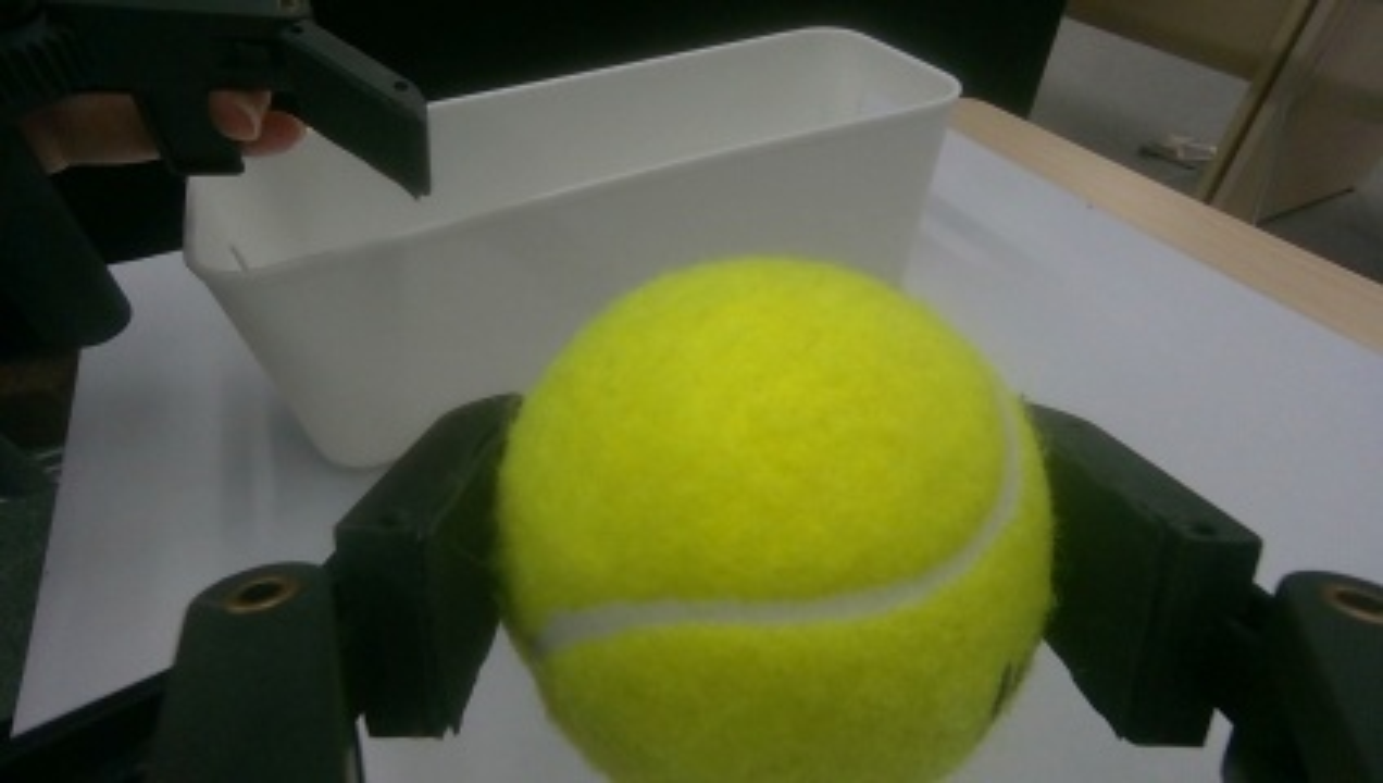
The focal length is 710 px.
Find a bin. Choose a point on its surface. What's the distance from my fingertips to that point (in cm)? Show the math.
Where the fingertips would meet: at (745, 445), depth ≈ 11.2 cm
Bin: at (490, 308), depth ≈ 23.6 cm
Ahead = object depth − fingertip depth = 23.6 − 11.2 = 12.4 cm
Right of the fingertips ≈ -7.5 cm
Down from the fingertips ≈ -3.7 cm
Distance = √(ahead² + right² + down²) = √(12.4² + (-7.5)² + (-3.7)²) = 15.0 cm
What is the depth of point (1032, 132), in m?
0.518
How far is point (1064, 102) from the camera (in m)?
2.133
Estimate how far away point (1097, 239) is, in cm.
37.3
